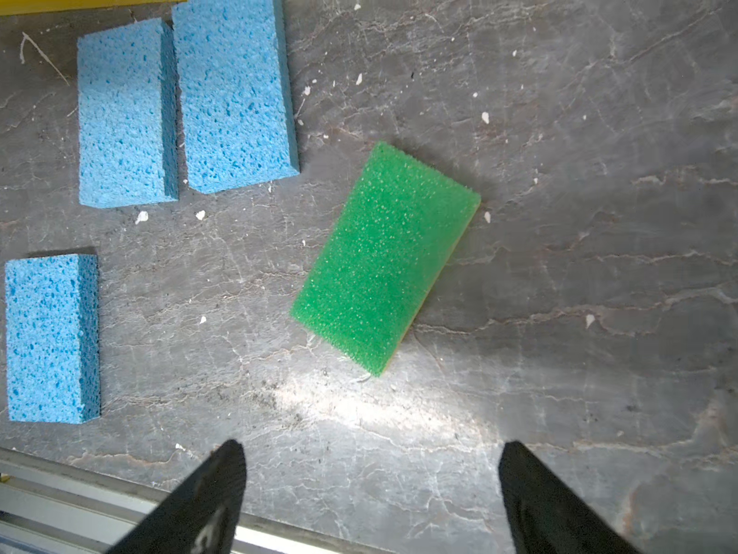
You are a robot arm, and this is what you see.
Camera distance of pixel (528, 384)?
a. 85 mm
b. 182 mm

b

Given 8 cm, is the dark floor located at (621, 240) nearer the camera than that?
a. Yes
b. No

b

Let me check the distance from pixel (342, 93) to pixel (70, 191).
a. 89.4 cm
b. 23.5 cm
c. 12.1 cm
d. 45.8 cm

b

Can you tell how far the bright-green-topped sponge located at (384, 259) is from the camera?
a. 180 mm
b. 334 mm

a

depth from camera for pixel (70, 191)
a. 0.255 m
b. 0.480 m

a

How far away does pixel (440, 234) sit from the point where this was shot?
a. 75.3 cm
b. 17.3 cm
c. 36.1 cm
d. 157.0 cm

b

